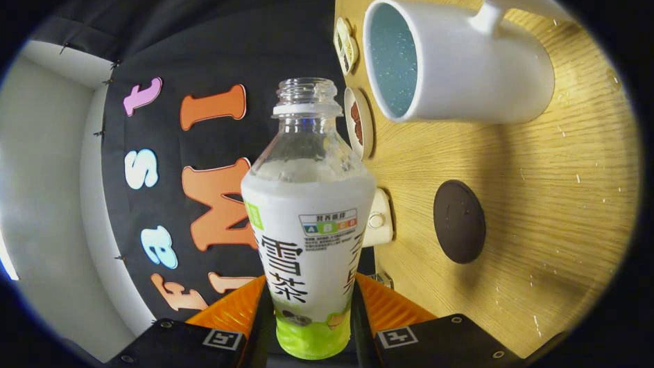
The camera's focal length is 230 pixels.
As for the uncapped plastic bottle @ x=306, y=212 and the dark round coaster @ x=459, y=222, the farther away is the dark round coaster.
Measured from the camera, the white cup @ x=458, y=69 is 6.3 centimetres away.
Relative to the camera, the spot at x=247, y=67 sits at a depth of 73.8 centimetres.
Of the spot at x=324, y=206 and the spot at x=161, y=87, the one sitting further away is the spot at x=161, y=87.
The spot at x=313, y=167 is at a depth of 8.1 centimetres.
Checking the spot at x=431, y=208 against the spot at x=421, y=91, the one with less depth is the spot at x=421, y=91.
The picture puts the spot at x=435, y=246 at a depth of 25.4 centimetres.
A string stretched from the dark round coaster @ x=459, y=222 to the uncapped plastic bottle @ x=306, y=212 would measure 18.6 centimetres.
